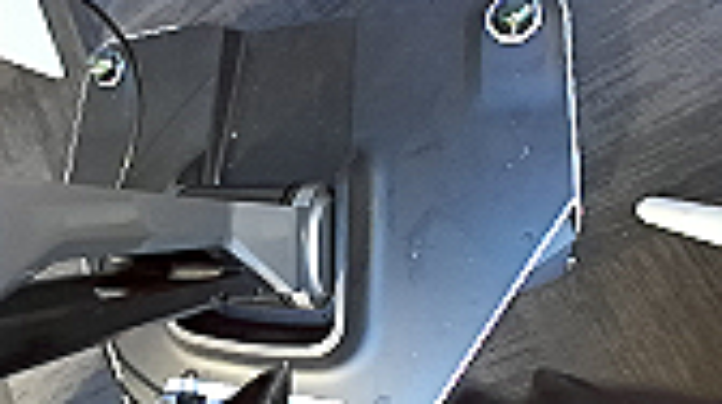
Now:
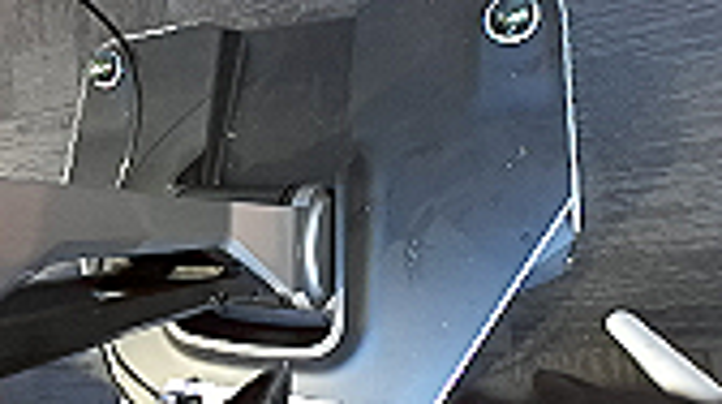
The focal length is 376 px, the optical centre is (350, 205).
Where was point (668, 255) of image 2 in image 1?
[665, 132]
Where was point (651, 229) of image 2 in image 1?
[639, 115]
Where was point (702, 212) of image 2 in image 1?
[679, 82]
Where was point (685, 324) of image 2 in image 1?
[708, 188]
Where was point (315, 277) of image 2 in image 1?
moved
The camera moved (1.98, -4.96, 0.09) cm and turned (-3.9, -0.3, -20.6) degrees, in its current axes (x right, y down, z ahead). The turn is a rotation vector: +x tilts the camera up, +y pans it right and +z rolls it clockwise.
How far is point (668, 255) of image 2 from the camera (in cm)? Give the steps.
Match in image 1: (665, 132)
Lens distortion: small
With the camera's turn undone = (665, 132) rotated by (3.9, 0.3, 20.6) degrees = (680, 223)
Parallax in y = 223 - 255 = -32 px
Pixels from centre = 223 - 205 = 18 px
Depth = (focal length * move down - pixels from centre * move ahead) / parallax = (376 * (-4.96) - 18 * 0.09) / (-32) = (-1864.96 - 1.62) / (-32) = -1866.58 / (-32) = 58.3 cm
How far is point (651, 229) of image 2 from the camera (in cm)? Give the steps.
Match in image 1: (639, 115)
Lens distortion: small
With the camera's turn undone = (639, 115) rotated by (3.9, 0.3, 20.6) degrees = (663, 198)
Parallax in y = 198 - 229 = -31 px
Pixels from centre = 198 - 205 = -7 px
Depth = (focal length * move down - pixels from centre * move ahead) / parallax = (376 * (-4.96) - (-7) * 0.09) / (-31) = (-1864.96 - (-0.63)) / (-31) = -1864.33 / (-31) = 60.1 cm
